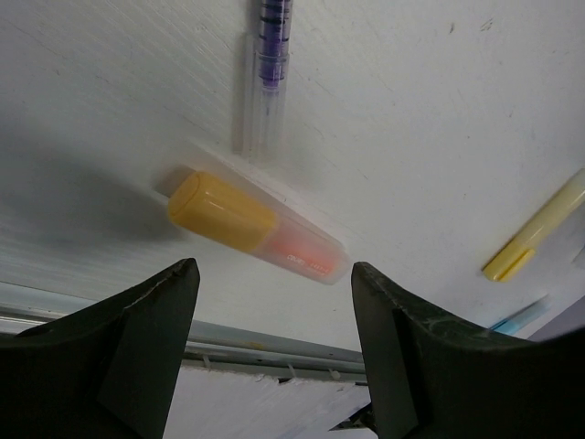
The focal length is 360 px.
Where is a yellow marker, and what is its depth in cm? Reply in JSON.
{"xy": [539, 230], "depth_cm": 30.1}
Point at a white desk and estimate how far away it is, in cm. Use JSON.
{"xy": [411, 110], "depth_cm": 16.6}
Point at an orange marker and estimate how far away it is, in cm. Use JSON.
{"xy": [251, 228], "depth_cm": 14.9}
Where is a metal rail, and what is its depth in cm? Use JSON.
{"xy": [257, 351], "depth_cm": 27.5}
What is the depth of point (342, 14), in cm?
12.3
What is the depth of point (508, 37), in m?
0.161
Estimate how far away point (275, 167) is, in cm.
15.5
